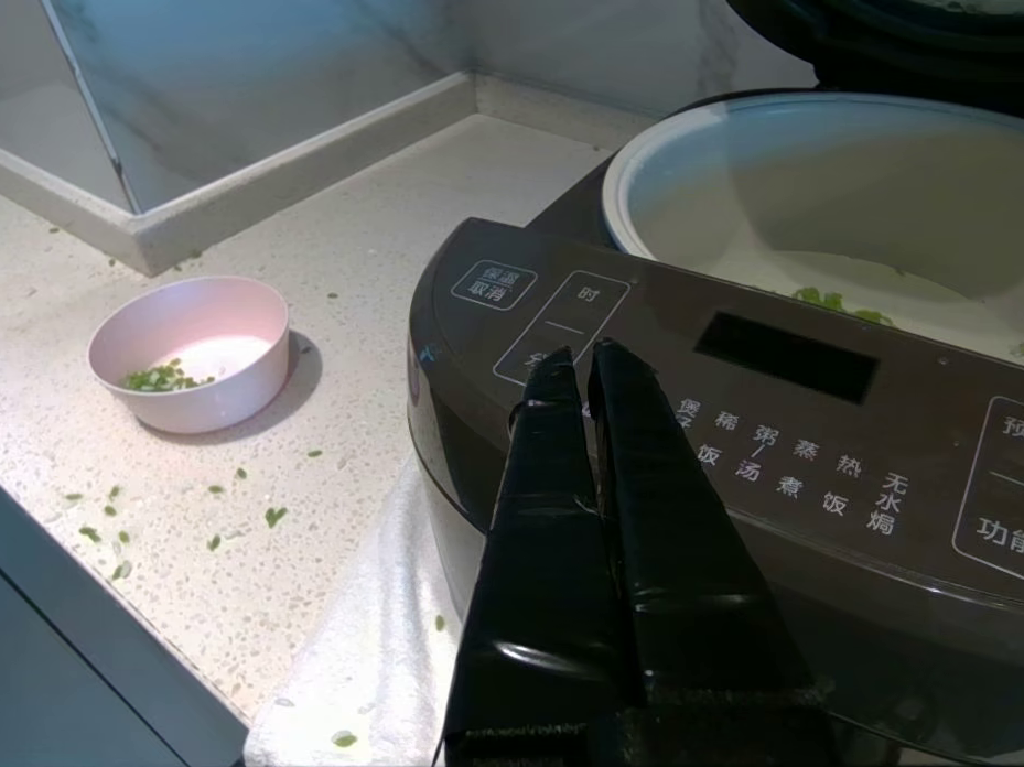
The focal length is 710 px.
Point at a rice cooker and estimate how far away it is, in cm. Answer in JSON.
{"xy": [915, 279], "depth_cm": 40.6}
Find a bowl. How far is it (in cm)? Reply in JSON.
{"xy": [209, 323], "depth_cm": 49.0}
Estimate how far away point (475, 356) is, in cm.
18.6
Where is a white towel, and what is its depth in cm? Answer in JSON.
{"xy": [372, 670], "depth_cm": 31.9}
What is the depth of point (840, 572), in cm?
13.7
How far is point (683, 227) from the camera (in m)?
0.37
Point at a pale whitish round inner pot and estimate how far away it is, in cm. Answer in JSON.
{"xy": [983, 227], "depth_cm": 36.9}
